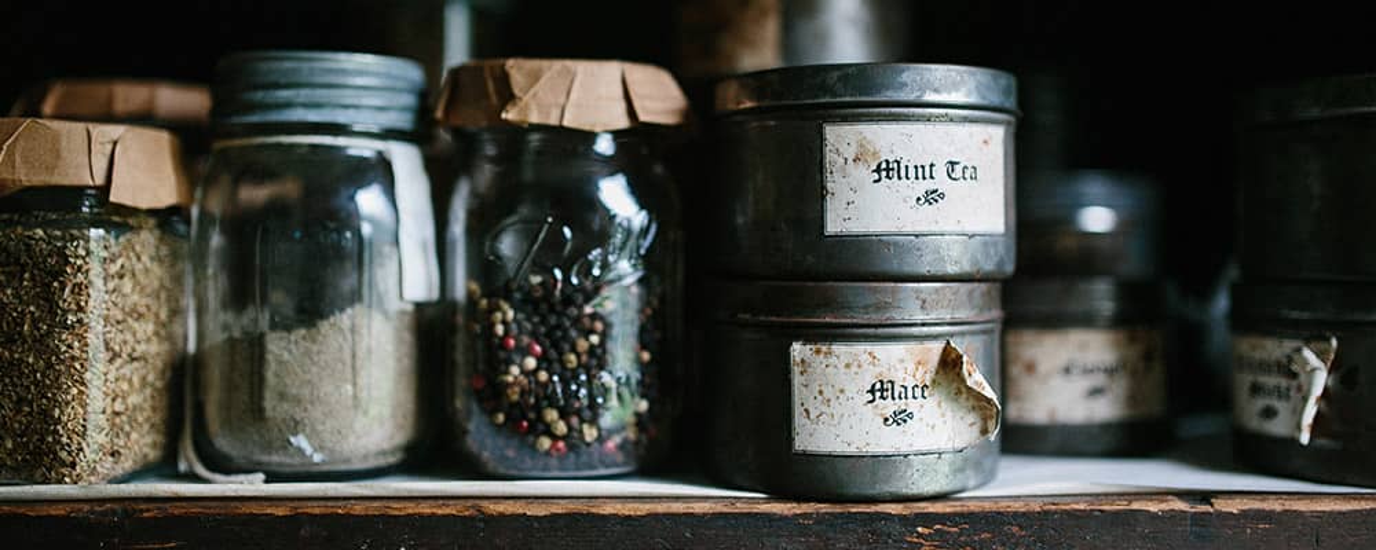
How far away from the viewer does the glass jar of peppercorn seen at (x=564, y=266) sit (centimeters)? Return JSON.
Answer:
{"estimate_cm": 53.6}
Camera-to-point at (x=1047, y=94) range (centimeters)? Return JSON.
Answer:
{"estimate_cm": 65.8}
How far away from the viewer does the metal canister seen at (x=852, y=387) sit (centimeters)? Return JSON.
Answer:
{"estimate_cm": 50.7}
Measure the straight-line distance from the rusty tin canister seen at (x=864, y=175) to the glass jar of peppercorn seen at (x=564, y=266). Use centimeters. Return JSON.
Answer:
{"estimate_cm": 10.7}
Give me the range from the camera to the canister lid seen at (x=870, y=88). Use centimeters. Return JSON.
Answer:
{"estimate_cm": 50.6}
what depth is the rusty tin canister seen at (x=864, y=175) at
Use centimeters. Return JSON.
Answer:
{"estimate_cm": 50.7}
Please determine how far apart the metal canister seen at (x=852, y=387) and the point at (x=729, y=402) are. Use centimeters. Return JSON.
Answer:
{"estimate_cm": 4.7}
